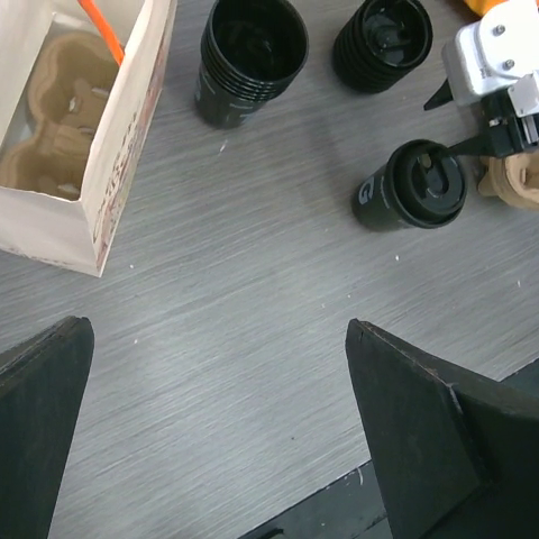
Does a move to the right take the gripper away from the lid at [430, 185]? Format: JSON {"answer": false}
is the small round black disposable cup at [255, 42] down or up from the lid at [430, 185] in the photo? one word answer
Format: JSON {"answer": "up"}
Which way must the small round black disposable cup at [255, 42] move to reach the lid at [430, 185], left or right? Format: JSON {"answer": "right"}
